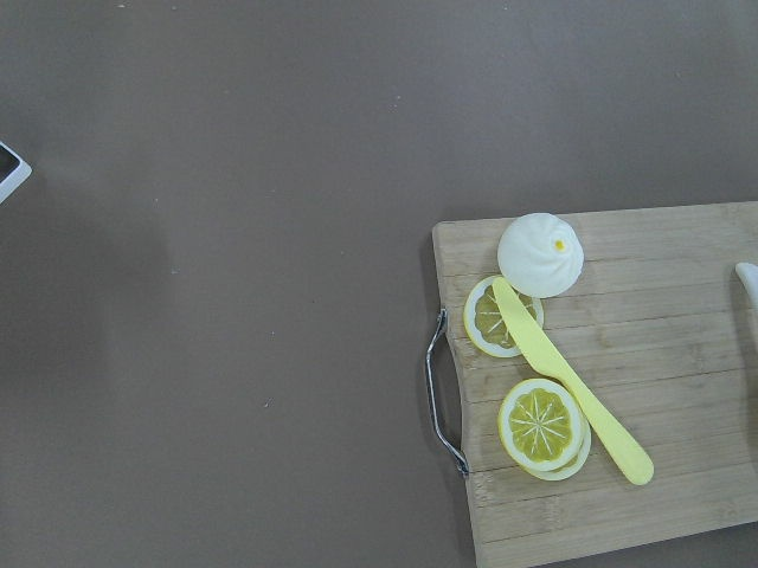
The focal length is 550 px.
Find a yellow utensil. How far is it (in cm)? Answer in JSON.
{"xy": [546, 360], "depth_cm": 38.2}
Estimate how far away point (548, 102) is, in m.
0.448
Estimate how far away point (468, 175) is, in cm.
42.3
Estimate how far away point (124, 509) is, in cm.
33.9
